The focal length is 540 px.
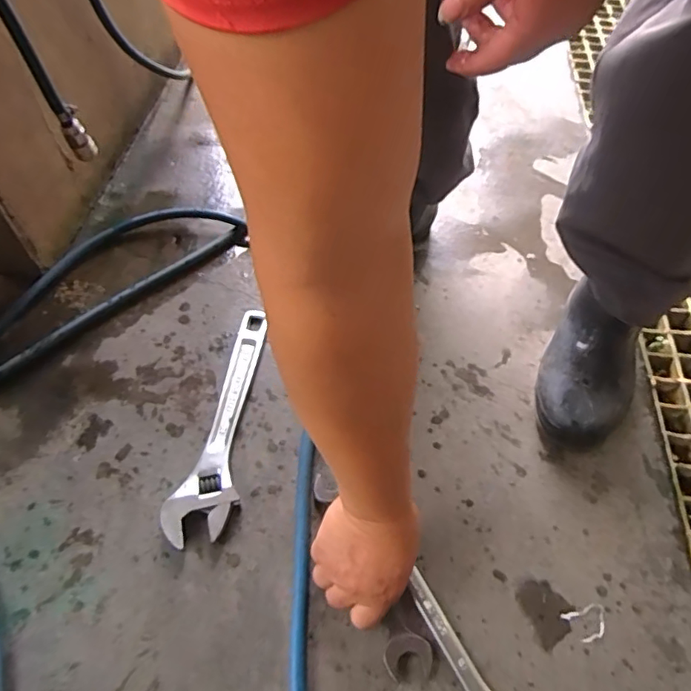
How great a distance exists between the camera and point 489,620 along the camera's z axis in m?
0.506

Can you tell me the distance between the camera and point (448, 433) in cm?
61.5

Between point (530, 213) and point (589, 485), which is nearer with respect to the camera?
point (589, 485)

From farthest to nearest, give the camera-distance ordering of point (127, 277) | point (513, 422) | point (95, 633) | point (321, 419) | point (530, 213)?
1. point (530, 213)
2. point (127, 277)
3. point (513, 422)
4. point (95, 633)
5. point (321, 419)

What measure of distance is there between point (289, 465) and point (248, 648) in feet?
0.574

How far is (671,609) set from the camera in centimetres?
52.3

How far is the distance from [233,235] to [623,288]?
1.663 feet

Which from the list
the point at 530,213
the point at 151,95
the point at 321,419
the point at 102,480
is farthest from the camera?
the point at 151,95

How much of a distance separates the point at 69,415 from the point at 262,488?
236mm

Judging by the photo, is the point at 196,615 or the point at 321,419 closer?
the point at 321,419

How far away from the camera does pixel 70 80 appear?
2.414ft

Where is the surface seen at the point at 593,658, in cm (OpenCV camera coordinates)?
(22.7, 28.6, 49.2)

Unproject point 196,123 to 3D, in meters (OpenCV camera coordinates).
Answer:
(-0.260, -0.389, 0.943)

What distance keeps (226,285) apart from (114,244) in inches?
6.87

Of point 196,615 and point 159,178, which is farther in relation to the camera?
point 159,178

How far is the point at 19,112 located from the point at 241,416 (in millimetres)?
428

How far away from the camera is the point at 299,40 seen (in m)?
0.180

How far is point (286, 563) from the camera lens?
52.1 cm

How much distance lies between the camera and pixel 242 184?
24.4 cm

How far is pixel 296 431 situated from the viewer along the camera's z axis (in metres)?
0.606

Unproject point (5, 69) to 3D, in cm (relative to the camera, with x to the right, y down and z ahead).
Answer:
(-37.0, -30.0, 58.5)

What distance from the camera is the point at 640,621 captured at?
20.24 inches

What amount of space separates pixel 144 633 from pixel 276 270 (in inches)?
15.74
